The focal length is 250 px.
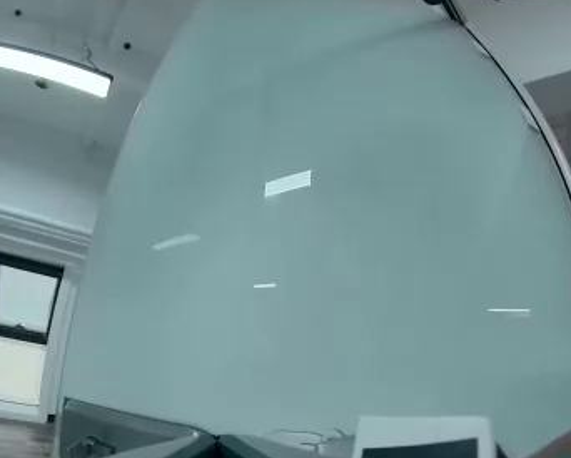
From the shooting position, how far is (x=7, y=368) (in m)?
1.189

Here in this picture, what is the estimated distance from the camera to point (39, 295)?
1.727 meters

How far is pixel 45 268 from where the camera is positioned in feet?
6.085

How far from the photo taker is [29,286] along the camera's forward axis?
167.7 cm

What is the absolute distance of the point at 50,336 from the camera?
1.547 m
